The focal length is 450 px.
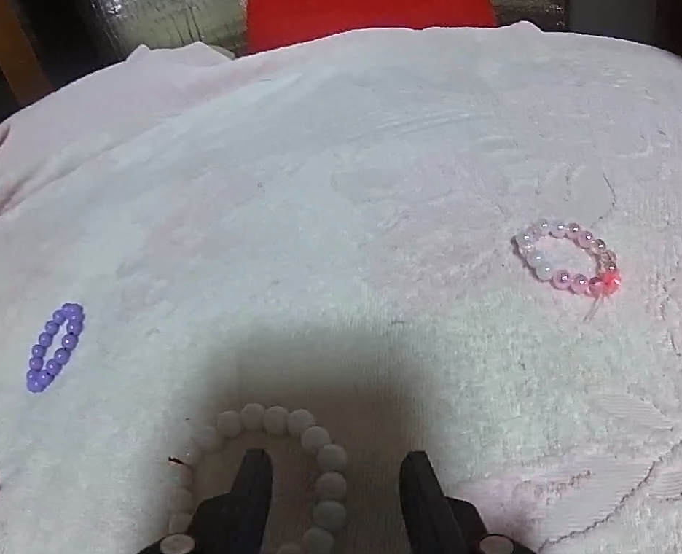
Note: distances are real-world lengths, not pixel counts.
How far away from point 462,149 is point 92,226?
0.923 ft

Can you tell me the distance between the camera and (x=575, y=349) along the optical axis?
0.501 ft

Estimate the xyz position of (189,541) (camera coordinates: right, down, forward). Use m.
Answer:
(-0.029, 0.049, 0.070)

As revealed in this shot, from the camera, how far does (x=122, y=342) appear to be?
21.1 centimetres

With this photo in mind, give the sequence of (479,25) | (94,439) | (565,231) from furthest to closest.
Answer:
(479,25) > (565,231) > (94,439)

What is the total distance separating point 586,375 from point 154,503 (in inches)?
6.64

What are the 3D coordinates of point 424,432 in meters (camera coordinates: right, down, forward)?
(0.028, 0.052, 0.142)

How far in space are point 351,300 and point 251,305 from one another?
48mm

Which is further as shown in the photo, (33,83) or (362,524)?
(33,83)

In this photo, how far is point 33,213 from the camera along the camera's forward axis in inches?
16.84

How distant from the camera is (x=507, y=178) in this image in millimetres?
237

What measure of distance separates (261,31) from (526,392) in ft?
2.316

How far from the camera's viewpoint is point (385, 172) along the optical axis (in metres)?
0.263

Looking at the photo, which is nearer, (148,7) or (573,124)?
(573,124)

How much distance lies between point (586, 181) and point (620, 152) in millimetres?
52

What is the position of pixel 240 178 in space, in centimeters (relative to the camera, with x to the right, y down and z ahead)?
(-6.8, -6.9, 29.9)

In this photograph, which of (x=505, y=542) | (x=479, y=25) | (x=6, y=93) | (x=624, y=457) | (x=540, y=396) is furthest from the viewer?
(x=6, y=93)

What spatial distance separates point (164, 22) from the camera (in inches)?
33.39

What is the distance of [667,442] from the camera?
0.118 meters

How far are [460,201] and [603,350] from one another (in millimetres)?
109

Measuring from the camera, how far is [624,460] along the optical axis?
118mm

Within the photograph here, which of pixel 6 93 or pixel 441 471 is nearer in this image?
pixel 441 471

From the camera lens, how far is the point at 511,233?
20.4 centimetres
